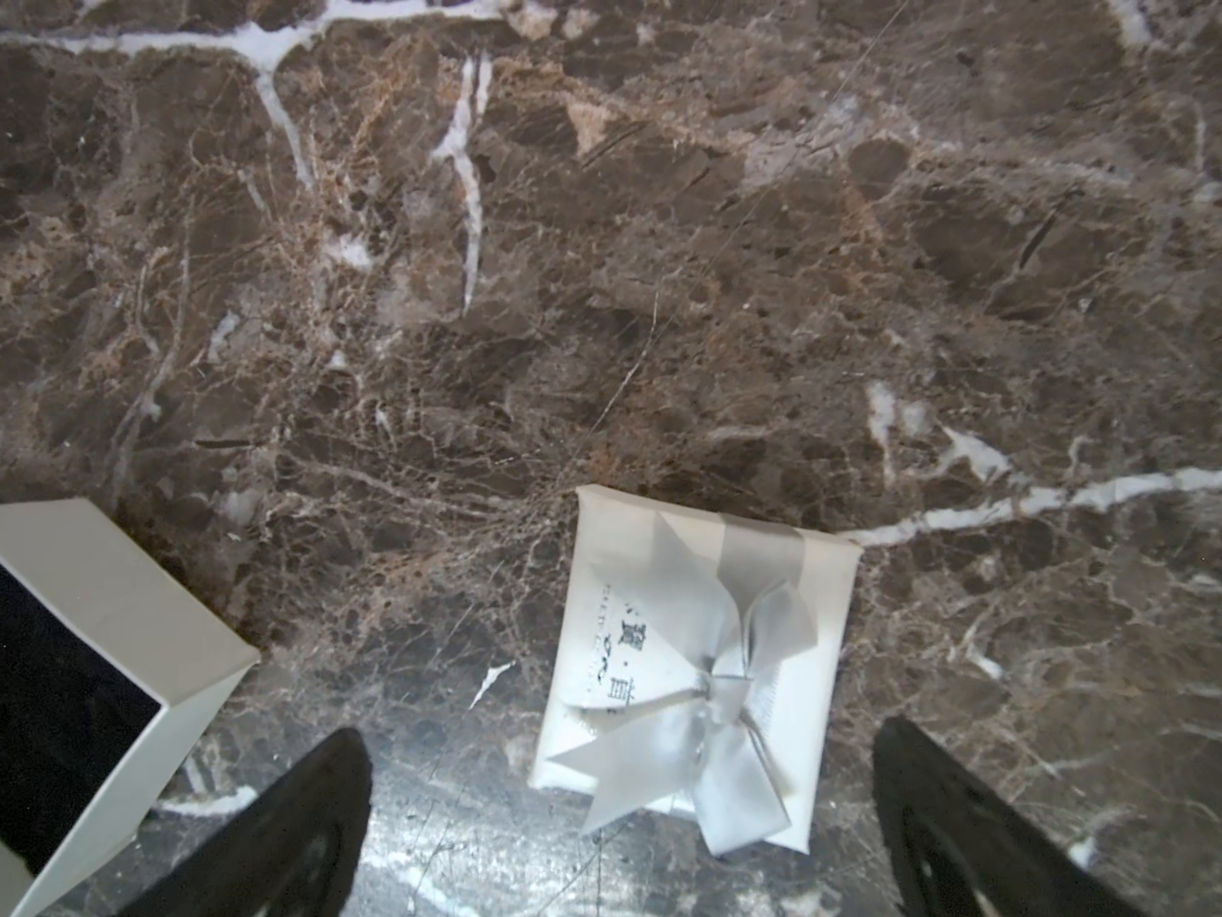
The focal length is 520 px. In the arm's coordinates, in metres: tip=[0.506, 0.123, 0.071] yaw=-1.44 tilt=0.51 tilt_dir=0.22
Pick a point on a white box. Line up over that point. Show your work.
White box: pixel (60, 548)
Where the gripper would land: (628, 680)
Error right in the image: about -0.156 m
Error up in the image: about 0.029 m
Image right, in the arm's axes = (cos(yaw), sin(yaw)) = (cos(-1.44), sin(-1.44)) = (0.130, -0.991)
Image up, in the arm's axes = (-sin(yaw), cos(yaw)) = (0.991, 0.130)
Move = error right * image right + error up * image up = -0.156 * (0.130, -0.991) + 0.029 * (0.991, 0.130) = (0.008, 0.158) m
New position = tip + move = (0.506, 0.123) + (0.008, 0.158) = (0.514, 0.281) m
Distance to move = sqrt(0.008^2 + 0.158^2) = 0.158 m
Lined up before moving (within 0.02 m)? 0.158 >= 0.02, so no
